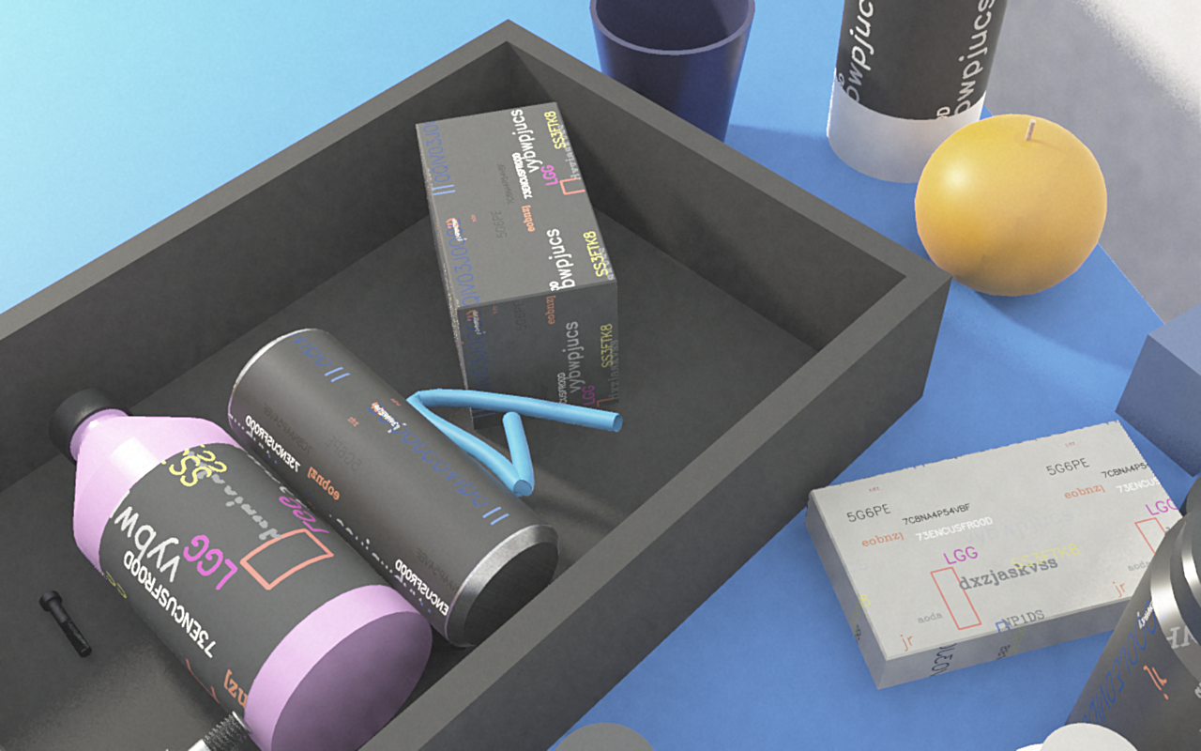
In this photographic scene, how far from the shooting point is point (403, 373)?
59.6cm

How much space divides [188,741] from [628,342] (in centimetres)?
25.2

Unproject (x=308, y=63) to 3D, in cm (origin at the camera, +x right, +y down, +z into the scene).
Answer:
(-16.6, -17.8, 75.6)

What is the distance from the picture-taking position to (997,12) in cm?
61.6

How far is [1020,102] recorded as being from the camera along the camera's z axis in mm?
1265

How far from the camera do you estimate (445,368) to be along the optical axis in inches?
23.52

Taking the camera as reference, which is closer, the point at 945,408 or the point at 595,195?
the point at 945,408

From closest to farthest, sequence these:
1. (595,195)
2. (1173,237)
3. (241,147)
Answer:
(595,195), (241,147), (1173,237)

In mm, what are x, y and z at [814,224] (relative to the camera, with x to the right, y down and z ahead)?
(89, -62, 551)

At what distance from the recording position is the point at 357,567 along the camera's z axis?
0.461 m

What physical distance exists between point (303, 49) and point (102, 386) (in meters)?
0.279

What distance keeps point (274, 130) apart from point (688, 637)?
376mm

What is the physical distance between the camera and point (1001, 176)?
571 millimetres

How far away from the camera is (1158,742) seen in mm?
392

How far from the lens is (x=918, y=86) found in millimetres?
633

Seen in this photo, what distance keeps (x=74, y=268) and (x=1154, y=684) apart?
515 millimetres
